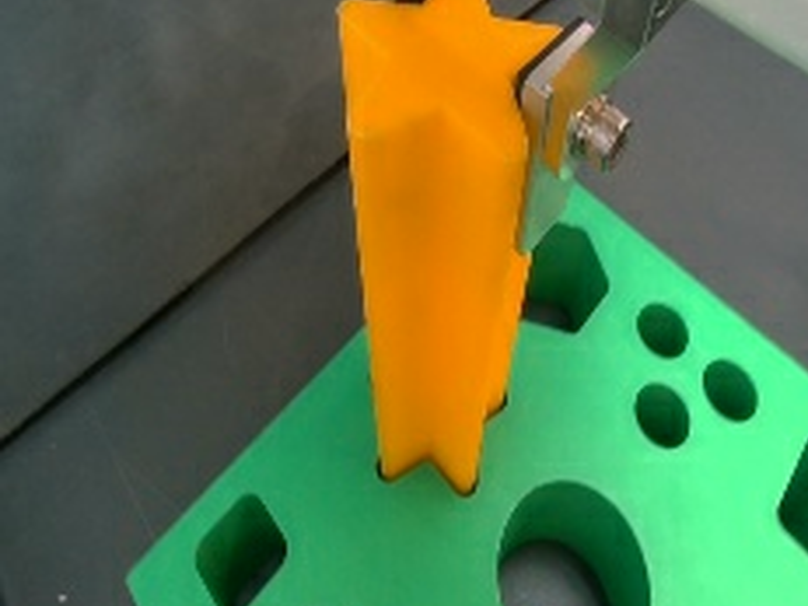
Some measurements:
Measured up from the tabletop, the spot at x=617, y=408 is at 4.8 cm.
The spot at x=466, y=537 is 4.8 cm above the tabletop.
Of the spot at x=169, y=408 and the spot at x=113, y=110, the spot at x=169, y=408 is lower.
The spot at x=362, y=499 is 4.8 cm above the tabletop.
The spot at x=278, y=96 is 3.9 cm above the tabletop.
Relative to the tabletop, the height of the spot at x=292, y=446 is 4.9 cm.
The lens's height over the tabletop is 24.4 cm.
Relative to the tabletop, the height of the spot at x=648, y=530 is 4.8 cm.
